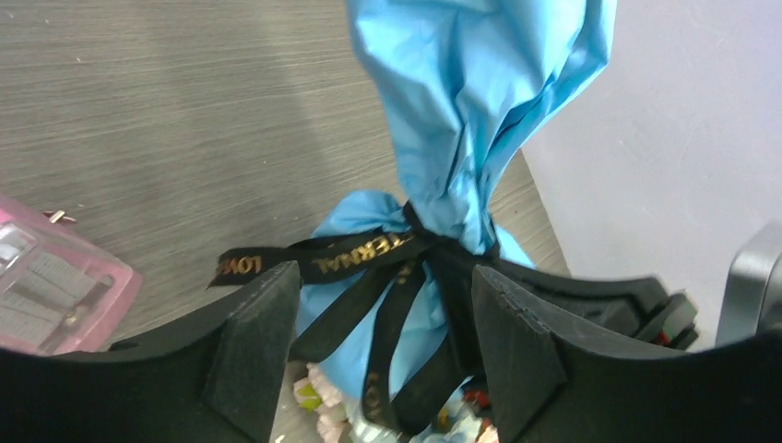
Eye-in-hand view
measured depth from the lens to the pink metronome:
20.9cm
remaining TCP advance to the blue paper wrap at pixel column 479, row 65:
6.8cm
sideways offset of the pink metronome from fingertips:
left: 16.7cm
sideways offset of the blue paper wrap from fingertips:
right: 3.8cm
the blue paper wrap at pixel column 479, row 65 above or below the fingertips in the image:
above
